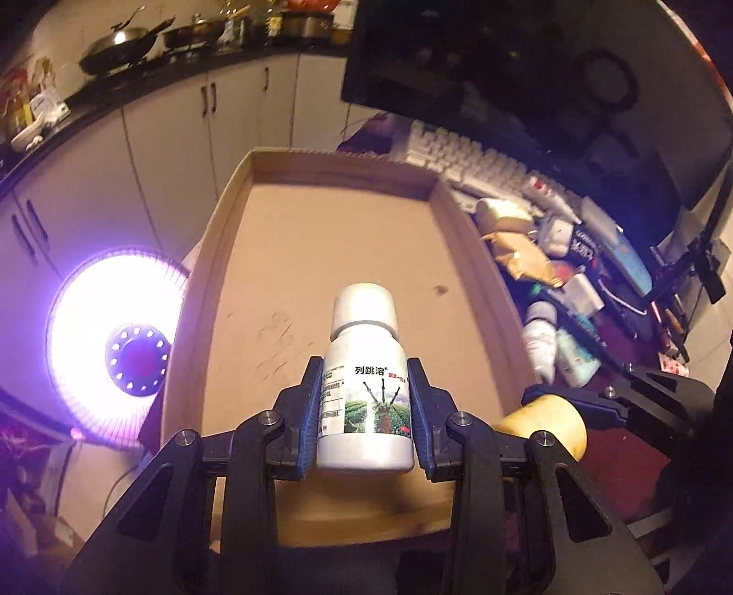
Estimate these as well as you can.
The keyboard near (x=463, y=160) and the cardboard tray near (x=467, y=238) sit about 0.17 metres from each other.
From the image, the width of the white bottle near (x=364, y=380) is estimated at 0.03 metres.
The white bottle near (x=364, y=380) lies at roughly 0.09 metres from the camera.
